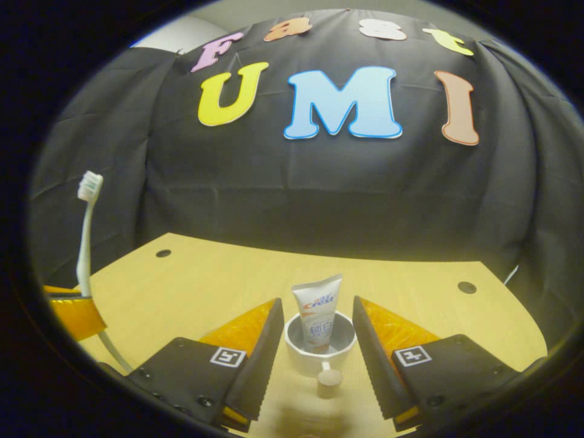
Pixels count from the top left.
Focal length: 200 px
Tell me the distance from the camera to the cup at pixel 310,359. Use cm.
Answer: 15.0
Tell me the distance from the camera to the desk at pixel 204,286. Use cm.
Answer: 37.8
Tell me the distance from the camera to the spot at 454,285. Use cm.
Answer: 30.7
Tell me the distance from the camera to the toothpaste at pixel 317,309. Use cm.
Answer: 14.8
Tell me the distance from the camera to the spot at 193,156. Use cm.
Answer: 70.0
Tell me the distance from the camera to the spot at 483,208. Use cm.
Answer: 39.3
